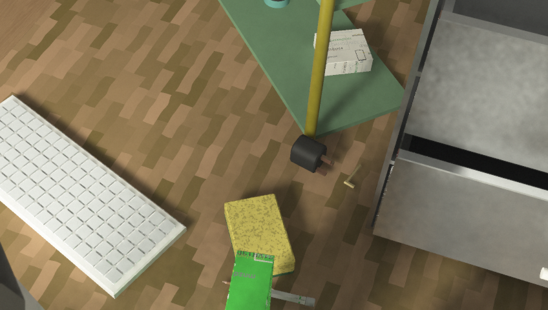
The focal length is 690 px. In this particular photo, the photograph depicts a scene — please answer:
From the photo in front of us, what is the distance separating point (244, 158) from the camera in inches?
39.86

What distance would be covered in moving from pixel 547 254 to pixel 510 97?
0.645ft

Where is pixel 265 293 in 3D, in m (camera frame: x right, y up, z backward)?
(-0.008, -0.134, -0.671)

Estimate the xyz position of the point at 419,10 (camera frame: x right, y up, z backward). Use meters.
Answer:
(0.257, 0.255, -1.224)

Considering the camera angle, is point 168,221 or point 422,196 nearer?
point 422,196

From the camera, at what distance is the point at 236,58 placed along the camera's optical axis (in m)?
1.134

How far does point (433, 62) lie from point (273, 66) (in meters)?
0.560

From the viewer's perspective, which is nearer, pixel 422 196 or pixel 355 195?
pixel 422 196

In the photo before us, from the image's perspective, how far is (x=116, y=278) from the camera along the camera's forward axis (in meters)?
0.870

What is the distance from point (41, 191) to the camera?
37.11 inches

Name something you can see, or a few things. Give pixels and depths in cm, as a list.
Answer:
- keyboard [79,201]: 94.0 cm
- box [347,53]: 109.9 cm
- hex key [351,176]: 99.5 cm
- sponge [260,230]: 90.4 cm

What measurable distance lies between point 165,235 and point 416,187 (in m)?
0.376

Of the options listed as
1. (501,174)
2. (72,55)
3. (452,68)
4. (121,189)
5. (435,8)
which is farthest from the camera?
(72,55)

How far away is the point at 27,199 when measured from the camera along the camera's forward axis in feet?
3.063

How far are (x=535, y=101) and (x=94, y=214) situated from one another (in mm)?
592

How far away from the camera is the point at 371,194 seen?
0.984 meters

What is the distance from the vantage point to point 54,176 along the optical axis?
0.958m

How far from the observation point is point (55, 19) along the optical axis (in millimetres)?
1171
